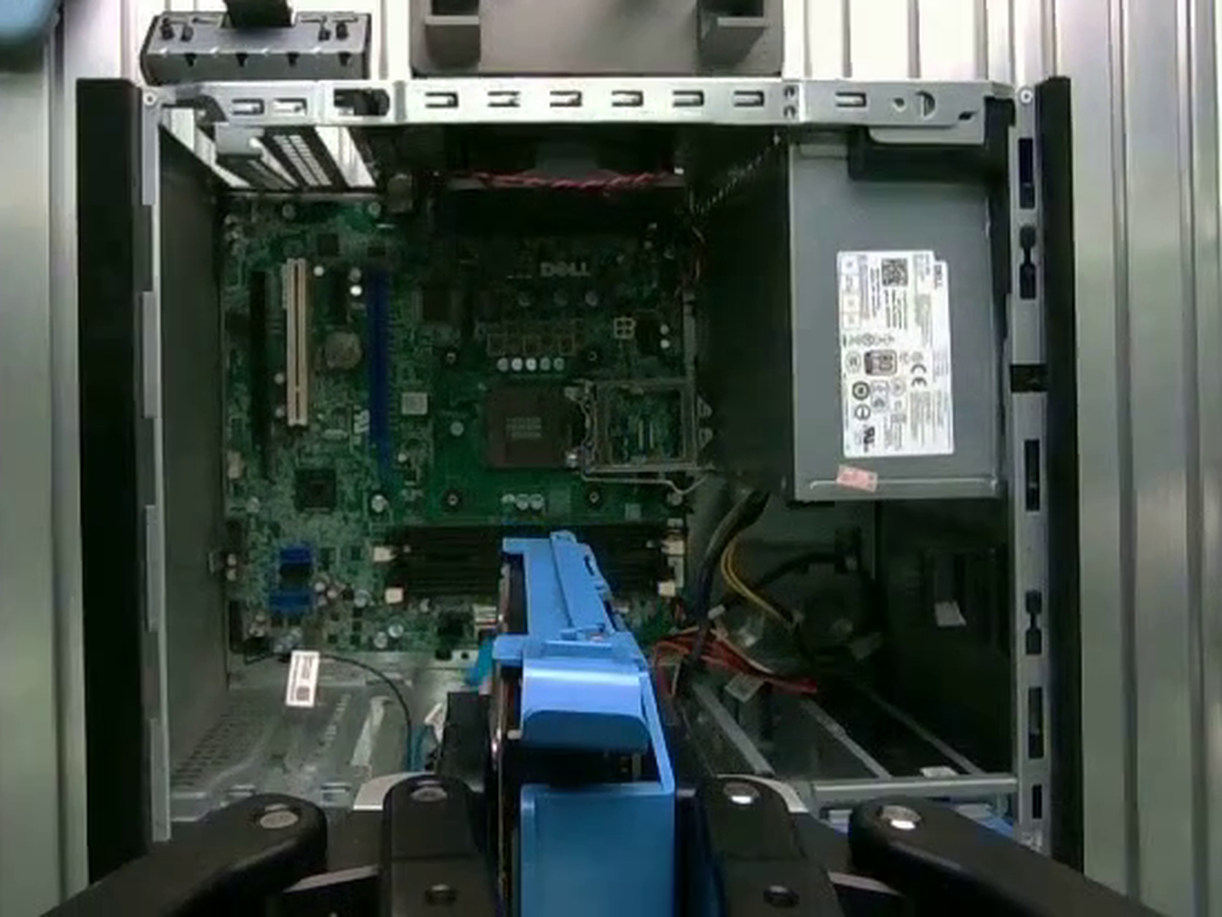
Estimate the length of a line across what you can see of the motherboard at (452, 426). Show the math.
Physical size ≈ 24.5 cm
Edge pixels: (225, 426), (697, 426)
Size in pixels = 697 − 225 = 472 px
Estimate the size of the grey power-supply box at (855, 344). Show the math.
Physical size ≈ 12.0 cm
Edge pixels: (855, 179), (855, 497)
Size in pixels = 497 − 179 = 318 px
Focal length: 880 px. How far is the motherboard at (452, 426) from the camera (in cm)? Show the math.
Depth = focal length × physical size ÷ size in pixels = 880 × 24.5 ÷ 472 = 45.7 cm
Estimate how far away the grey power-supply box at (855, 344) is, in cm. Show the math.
Depth = focal length × physical size ÷ size in pixels = 880 × 12.0 ÷ 318 = 33.2 cm
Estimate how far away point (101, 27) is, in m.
0.479
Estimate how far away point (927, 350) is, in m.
0.331
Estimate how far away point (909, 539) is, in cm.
44.5
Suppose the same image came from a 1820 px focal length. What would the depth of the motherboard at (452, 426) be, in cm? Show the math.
Depth = focal length × physical size ÷ size in pixels = 1820 × 24.5 ÷ 472 = 94.5 cm
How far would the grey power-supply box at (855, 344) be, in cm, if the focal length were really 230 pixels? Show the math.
Depth = focal length × physical size ÷ size in pixels = 230 × 12.0 ÷ 318 = 8.7 cm
